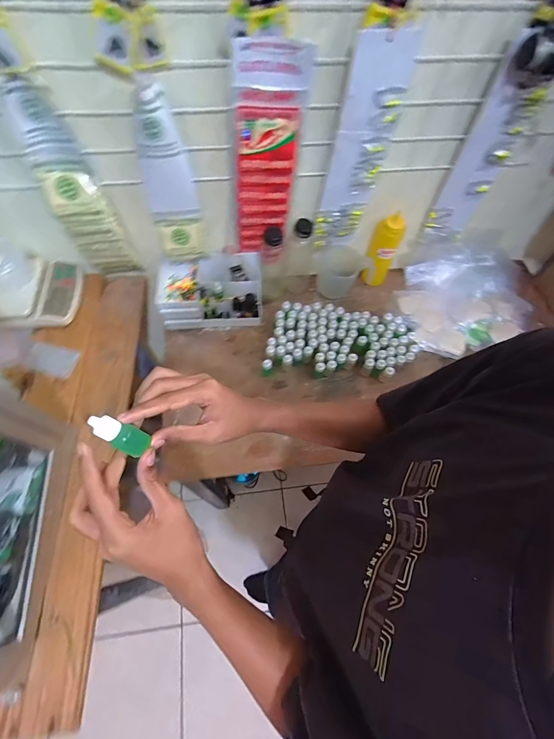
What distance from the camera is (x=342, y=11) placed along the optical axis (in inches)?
17.79

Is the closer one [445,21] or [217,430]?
[217,430]

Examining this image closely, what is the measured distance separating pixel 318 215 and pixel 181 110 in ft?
1.059

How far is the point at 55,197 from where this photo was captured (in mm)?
606

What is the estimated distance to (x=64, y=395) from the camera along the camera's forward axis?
641mm

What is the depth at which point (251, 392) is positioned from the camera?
0.789 meters

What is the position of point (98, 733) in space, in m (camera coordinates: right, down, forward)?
(-0.514, 1.050, 0.990)

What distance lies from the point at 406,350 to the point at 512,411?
52.5 centimetres

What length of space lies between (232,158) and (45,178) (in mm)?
319

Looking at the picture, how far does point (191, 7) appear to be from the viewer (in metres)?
0.438

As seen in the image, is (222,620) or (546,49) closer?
(222,620)

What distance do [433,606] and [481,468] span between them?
9.4cm

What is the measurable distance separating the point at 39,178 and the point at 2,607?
0.657 metres

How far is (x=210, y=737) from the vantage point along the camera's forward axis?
1019 millimetres

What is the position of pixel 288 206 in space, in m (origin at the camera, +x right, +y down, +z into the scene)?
(0.023, -0.324, 0.681)

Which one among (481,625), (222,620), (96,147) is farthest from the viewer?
(96,147)

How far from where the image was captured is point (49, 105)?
507 mm

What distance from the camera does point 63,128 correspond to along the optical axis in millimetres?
539

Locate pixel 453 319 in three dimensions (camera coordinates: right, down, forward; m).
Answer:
(0.421, -0.121, 0.821)

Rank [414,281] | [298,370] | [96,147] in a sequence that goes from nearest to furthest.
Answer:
[96,147] → [298,370] → [414,281]

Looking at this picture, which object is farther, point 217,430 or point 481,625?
point 217,430

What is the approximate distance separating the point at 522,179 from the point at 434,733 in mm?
892

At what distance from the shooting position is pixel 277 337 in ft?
2.527
